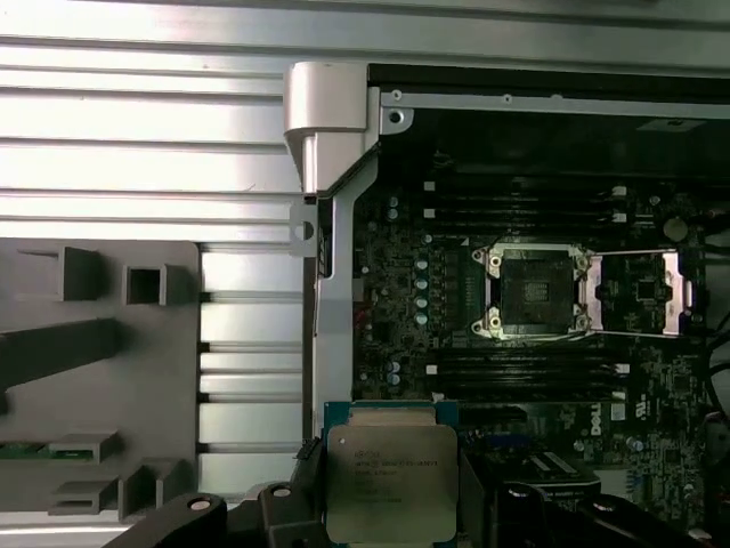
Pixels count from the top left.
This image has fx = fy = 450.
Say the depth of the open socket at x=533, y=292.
35.1 centimetres.
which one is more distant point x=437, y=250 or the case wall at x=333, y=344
Point x=437, y=250.
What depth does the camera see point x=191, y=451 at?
34.9 centimetres.
